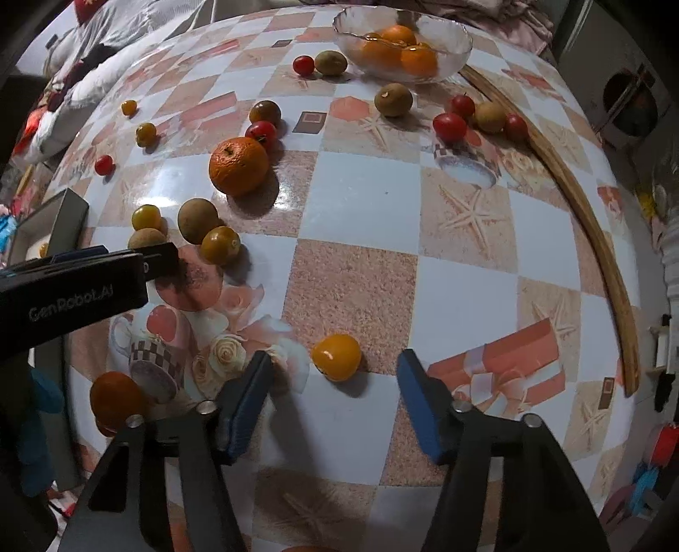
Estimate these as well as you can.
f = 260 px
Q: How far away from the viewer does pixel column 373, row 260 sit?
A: I'd estimate 13.4 centimeters.
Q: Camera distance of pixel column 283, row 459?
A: 11.5 centimeters.
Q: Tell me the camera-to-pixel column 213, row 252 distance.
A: I'd estimate 12.4 centimeters.
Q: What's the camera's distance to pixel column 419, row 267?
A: 13.2 centimeters, roughly.
